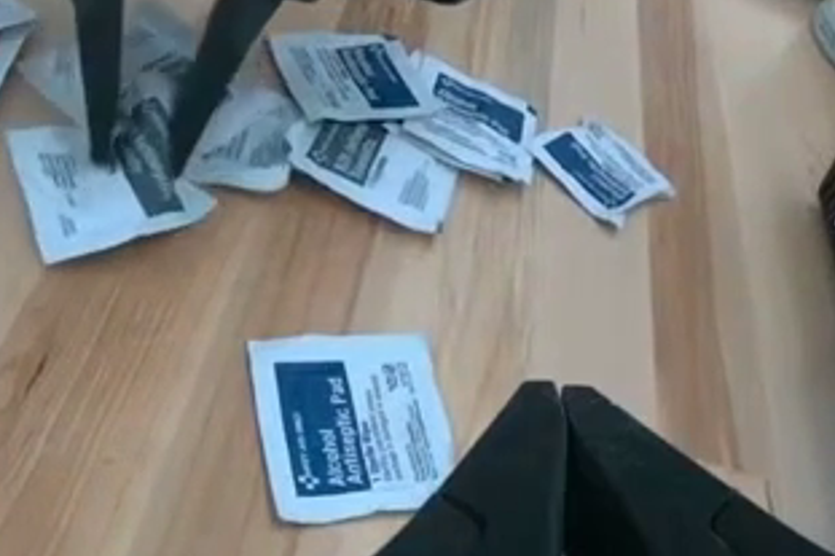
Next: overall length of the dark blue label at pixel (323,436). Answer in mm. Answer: 35 mm
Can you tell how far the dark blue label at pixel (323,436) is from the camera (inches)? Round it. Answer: 9 in
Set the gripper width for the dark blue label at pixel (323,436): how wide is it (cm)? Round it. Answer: 2 cm
